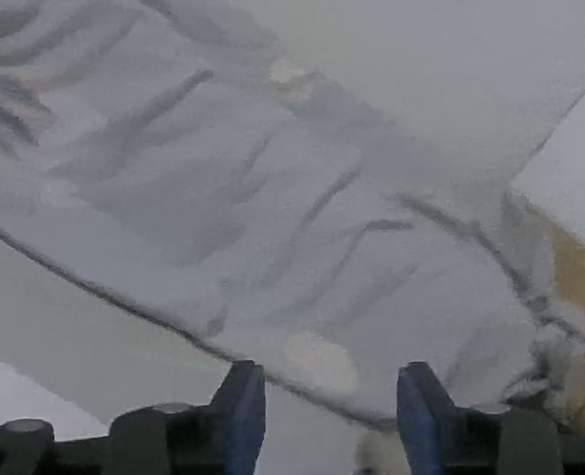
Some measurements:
The camera is separated from the blue patterned blanket @ <78, 87> by 0.73 meters.
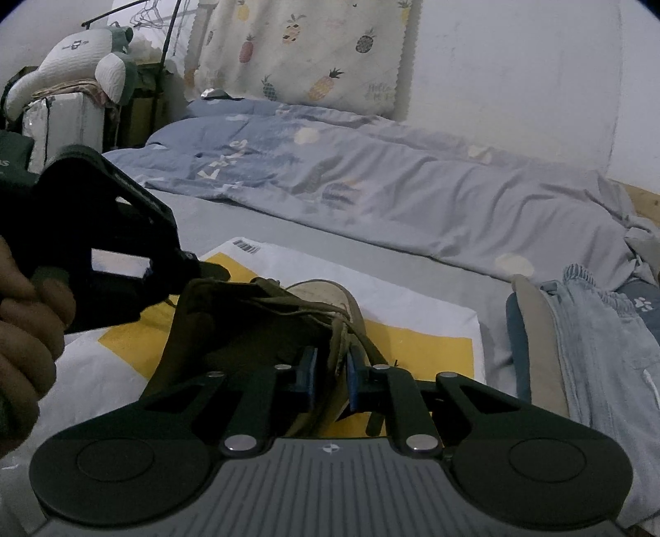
The camera is separated from point <359, 368> by 0.10 meters.
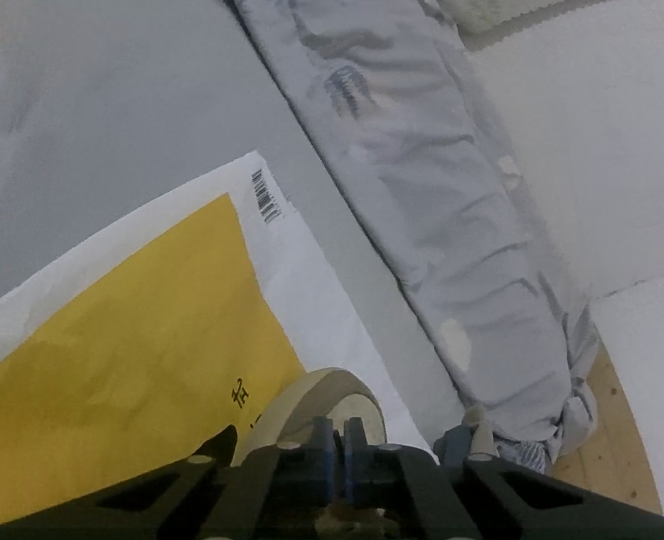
The camera is separated from the yellow-and-white bag @ <104, 359> by 0.12 meters.
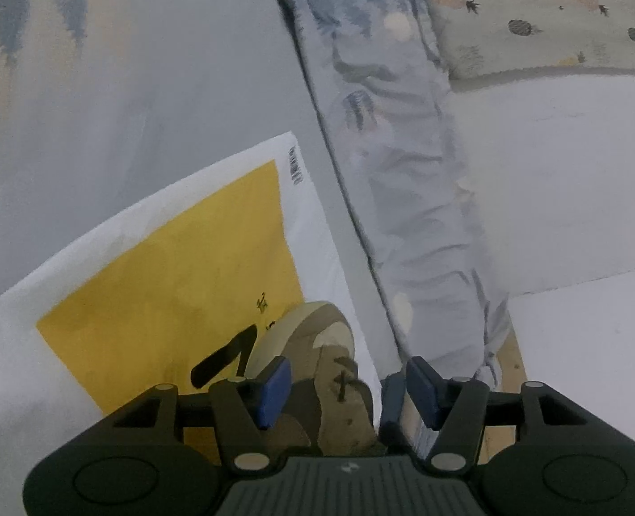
The camera is separated from point <549, 184> by 1.12 meters.
